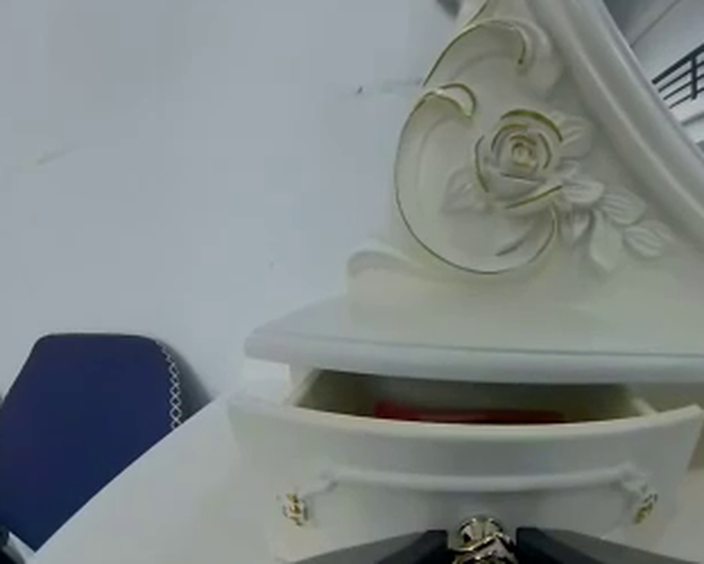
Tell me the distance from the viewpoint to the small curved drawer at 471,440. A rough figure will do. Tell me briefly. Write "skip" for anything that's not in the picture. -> Somewhere near 85 millimeters.
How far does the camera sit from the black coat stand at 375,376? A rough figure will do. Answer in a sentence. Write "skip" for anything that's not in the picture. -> skip
